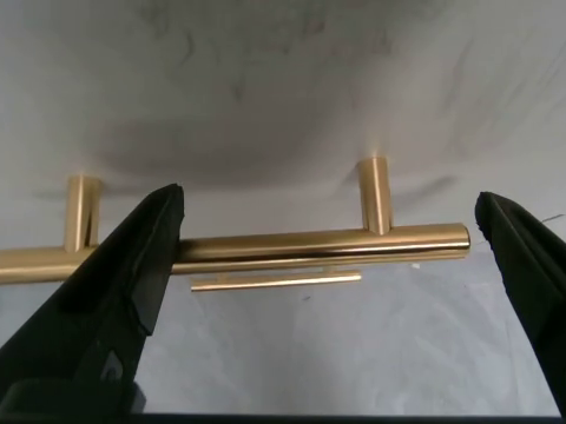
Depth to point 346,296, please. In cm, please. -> 51
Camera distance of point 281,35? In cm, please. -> 10
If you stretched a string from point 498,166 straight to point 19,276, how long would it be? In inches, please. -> 8
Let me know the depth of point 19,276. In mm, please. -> 148
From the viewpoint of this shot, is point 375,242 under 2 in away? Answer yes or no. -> no
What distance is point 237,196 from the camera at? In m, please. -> 0.20
